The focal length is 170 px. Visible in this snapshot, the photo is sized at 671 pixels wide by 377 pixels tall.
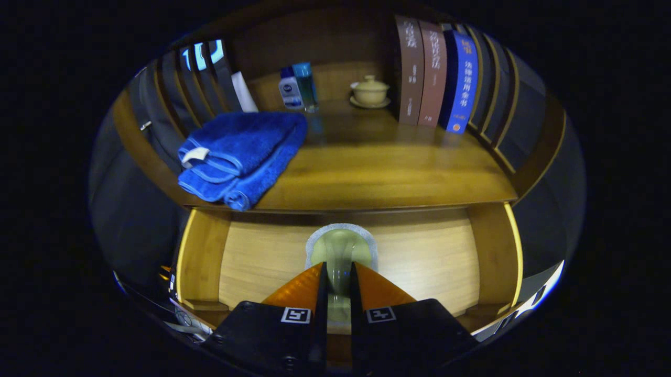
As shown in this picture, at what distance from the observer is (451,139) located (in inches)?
9.07

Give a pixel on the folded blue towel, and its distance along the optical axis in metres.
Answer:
[241,152], 0.173 metres

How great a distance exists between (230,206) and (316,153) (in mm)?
140

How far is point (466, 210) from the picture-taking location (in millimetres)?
268

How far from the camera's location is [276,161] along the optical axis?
208 mm

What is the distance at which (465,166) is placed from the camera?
19.0 centimetres

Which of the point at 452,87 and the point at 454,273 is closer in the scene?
the point at 452,87

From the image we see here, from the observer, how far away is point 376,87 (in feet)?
0.832

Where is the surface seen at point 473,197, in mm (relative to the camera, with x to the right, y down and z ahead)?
(160, 2, 159)

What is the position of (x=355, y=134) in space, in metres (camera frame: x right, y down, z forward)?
(0.026, -0.110, 0.254)

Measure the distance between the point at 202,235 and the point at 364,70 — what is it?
1.662ft

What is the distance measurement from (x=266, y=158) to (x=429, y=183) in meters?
0.202

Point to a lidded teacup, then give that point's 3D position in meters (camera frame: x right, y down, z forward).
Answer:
[370, 90], at (0.057, -0.224, 0.257)

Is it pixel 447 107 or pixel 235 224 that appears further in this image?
pixel 235 224

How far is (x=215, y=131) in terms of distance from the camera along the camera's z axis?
0.203m

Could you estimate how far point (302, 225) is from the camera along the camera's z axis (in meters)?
0.297

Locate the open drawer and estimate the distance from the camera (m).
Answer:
(262,262), 0.263 m

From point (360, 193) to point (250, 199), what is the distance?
121mm

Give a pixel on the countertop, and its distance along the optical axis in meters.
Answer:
(378, 173), 0.198 meters

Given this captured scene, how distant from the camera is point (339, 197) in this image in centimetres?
18.3

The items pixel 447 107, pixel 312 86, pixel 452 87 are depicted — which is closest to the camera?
pixel 452 87
